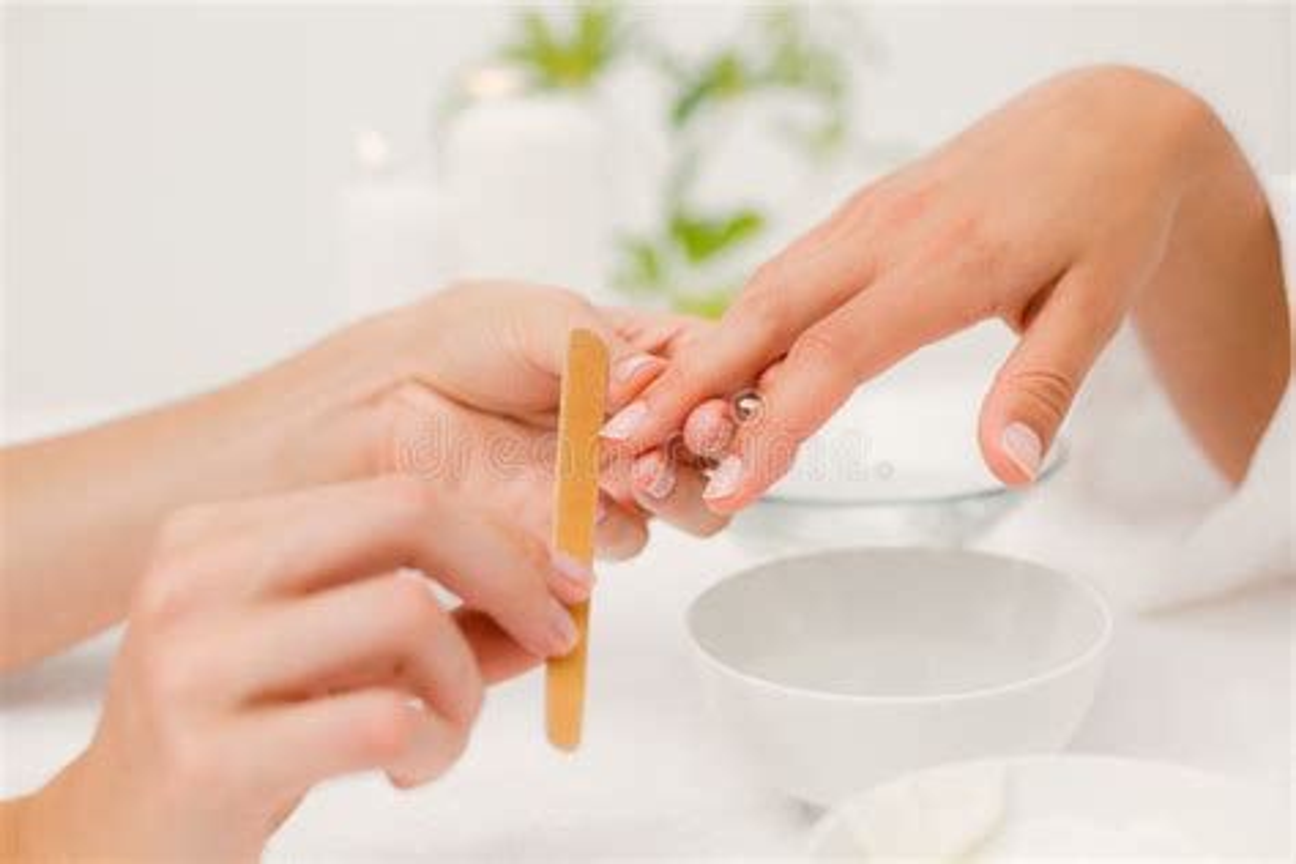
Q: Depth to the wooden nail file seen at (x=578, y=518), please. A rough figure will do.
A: Roughly 73 centimetres.
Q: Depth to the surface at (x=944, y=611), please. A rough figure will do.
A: Roughly 89 centimetres.
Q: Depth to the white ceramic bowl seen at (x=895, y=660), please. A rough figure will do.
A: Roughly 89 centimetres.
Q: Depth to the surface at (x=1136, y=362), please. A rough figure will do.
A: Roughly 103 centimetres.
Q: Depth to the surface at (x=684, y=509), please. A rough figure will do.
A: Roughly 92 centimetres.
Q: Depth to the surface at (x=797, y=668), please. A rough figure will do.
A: Roughly 88 centimetres.
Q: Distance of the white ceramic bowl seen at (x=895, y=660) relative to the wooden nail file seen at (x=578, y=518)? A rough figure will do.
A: Roughly 21 centimetres.
